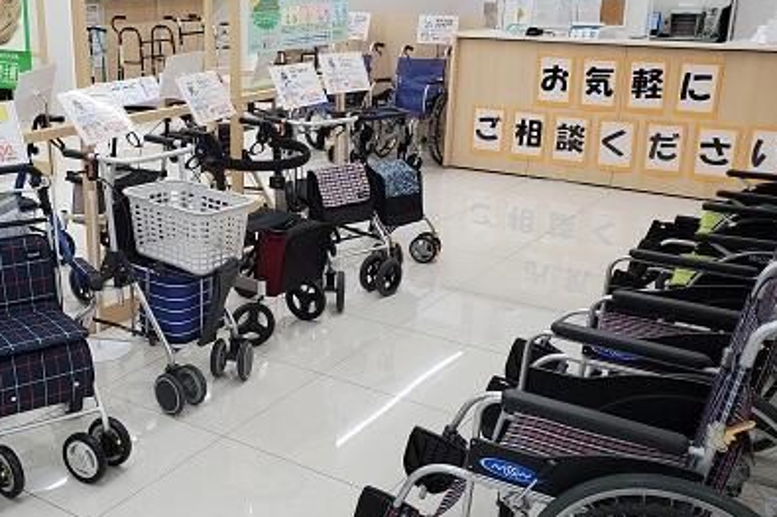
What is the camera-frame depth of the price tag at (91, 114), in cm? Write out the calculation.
Edge pixels: (68, 90), (109, 143)
Actual size parallel to the image plane ≈ 25.7 cm
Apparent size = √((109 − 68)² + (143 − 90)²) = 67 px
Focal length ≈ 890 px
Depth = focal length × actual size / apparent size = 890 × 25.7 / 67 = 341.4 cm
